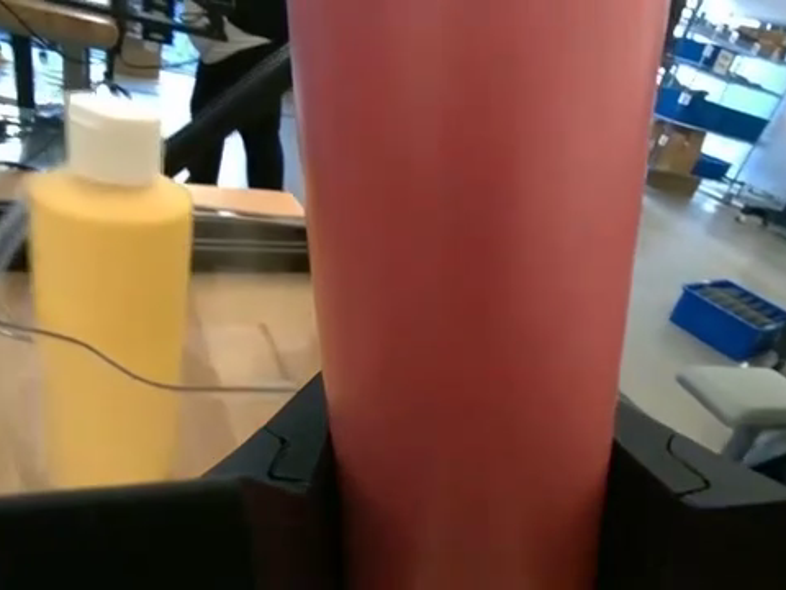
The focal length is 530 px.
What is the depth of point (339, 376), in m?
0.066
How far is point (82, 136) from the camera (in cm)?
15.8
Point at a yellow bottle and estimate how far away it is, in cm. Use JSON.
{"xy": [110, 212], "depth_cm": 16.0}
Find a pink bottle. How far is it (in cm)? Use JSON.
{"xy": [474, 99], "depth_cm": 5.0}
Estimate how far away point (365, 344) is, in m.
0.061
